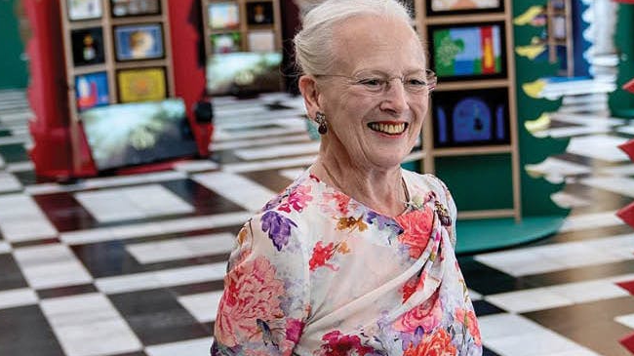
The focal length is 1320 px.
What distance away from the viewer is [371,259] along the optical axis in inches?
90.4

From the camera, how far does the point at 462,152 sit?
347 inches

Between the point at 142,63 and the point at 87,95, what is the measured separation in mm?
685

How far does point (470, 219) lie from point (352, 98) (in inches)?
273

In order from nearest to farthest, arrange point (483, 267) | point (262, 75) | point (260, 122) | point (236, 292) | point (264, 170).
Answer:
point (236, 292)
point (483, 267)
point (264, 170)
point (260, 122)
point (262, 75)

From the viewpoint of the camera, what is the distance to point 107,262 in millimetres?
8774

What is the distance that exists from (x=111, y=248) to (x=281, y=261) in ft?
23.5

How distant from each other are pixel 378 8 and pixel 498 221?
688cm

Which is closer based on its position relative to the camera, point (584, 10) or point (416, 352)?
point (416, 352)

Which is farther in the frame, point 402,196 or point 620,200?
point 620,200

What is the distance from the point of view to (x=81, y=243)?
9.48 m

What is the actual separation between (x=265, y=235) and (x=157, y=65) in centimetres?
1069

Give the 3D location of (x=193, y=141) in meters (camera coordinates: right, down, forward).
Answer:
(-1.23, -0.36, 13.07)

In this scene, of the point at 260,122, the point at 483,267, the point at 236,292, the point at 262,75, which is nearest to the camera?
the point at 236,292

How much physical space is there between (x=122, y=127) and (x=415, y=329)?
10435mm

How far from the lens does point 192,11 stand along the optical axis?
63.1 feet

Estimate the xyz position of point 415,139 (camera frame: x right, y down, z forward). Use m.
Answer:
(0.18, -0.07, 2.41)

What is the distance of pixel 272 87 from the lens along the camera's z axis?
65.2 feet

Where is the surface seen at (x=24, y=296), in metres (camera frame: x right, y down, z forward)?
(-1.77, 0.72, 7.92)

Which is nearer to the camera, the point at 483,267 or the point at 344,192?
the point at 344,192

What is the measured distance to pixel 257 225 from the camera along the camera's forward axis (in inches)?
88.5

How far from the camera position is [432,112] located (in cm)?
879

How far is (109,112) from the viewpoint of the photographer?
12421 millimetres
